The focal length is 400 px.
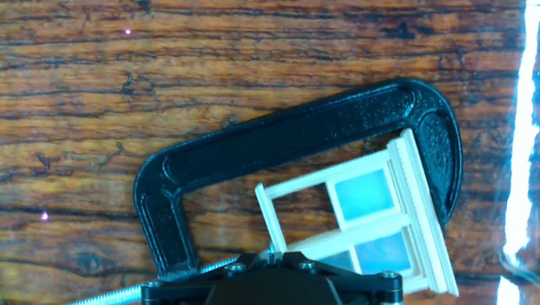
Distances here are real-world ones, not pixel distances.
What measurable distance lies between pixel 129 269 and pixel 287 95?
223 millimetres

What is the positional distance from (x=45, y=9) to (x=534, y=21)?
1.442 feet

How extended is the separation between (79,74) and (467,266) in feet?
1.34

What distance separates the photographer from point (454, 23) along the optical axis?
0.37m

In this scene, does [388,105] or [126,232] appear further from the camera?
[126,232]

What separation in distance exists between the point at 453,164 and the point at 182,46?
10.54 inches

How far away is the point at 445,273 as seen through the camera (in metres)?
0.37

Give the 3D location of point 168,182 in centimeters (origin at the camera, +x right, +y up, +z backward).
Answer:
(-9.2, -2.7, -36.5)

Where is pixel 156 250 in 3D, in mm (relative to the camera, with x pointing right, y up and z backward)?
(-103, -90, -369)

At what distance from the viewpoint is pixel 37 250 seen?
383 mm

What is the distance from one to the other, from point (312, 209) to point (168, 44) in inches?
7.95

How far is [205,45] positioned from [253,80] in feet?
0.17

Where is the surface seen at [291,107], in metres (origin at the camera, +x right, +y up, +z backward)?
(0.020, 0.041, -0.368)

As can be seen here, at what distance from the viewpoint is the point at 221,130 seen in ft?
1.20

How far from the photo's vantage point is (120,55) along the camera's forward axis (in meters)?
0.36

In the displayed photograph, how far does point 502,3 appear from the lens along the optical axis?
0.36m

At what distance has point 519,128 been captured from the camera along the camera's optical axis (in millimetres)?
378

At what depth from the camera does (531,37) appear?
368 millimetres

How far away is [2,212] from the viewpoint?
1.243 ft
